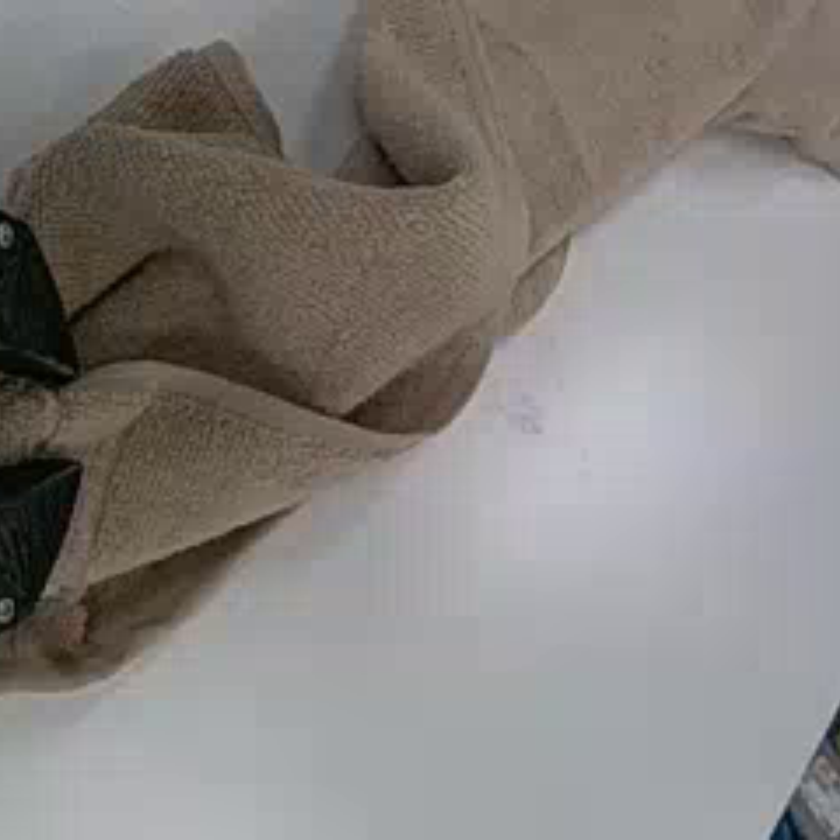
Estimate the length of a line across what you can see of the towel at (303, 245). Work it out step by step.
Real size: about 14.0 cm
Edge pixels: (190, 54), (419, 440)
Size in the image = sqrt((419 - 190)^2 + (440 - 54)^2) = 449 px
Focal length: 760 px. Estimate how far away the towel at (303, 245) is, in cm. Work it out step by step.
Depth = focal length * real size / size in the image = 760 * 14.0 / 449 = 23.7 cm
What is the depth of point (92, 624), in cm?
24.0
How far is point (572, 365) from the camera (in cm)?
34.7
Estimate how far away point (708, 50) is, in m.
0.325
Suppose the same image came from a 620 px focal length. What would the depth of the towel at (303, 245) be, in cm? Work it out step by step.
Depth = focal length * real size / size in the image = 620 * 14.0 / 449 = 19.3 cm
